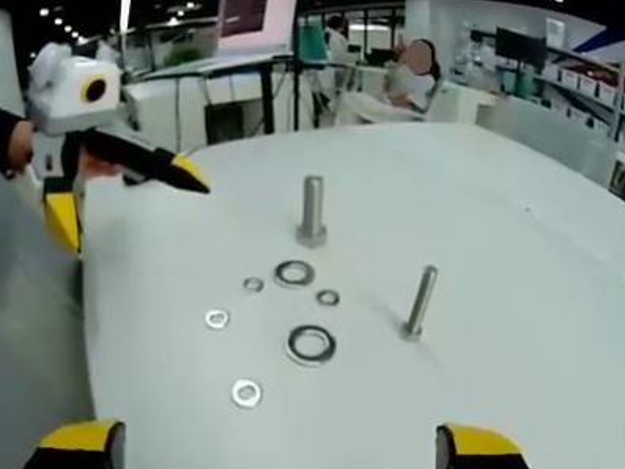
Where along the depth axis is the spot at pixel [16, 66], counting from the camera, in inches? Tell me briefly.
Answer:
97.9 inches, roughly.
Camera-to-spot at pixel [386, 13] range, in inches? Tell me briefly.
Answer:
Around 148.0 inches.
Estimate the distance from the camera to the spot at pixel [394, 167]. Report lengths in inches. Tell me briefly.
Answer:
About 21.8 inches from the camera.
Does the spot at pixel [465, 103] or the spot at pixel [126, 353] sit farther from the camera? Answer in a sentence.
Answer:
The spot at pixel [465, 103] is farther.
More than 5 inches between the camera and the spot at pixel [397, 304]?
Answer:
Yes.
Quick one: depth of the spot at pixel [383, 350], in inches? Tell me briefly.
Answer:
Approximately 8.7 inches.
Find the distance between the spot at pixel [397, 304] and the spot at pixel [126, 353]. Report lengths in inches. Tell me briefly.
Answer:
Around 8.5 inches.
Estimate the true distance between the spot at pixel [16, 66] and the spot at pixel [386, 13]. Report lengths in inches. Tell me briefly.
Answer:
Roughly 188.3 inches in a straight line.
